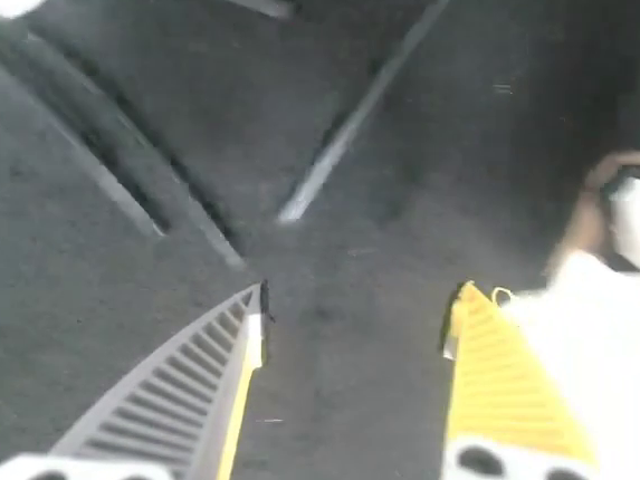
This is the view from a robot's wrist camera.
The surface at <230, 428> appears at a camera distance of 9.8 cm.
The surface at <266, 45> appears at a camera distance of 14.2 cm.
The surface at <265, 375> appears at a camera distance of 19.6 cm.
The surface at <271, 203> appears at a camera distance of 16.4 cm.
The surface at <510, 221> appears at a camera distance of 17.6 cm.
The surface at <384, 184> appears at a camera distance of 16.5 cm.
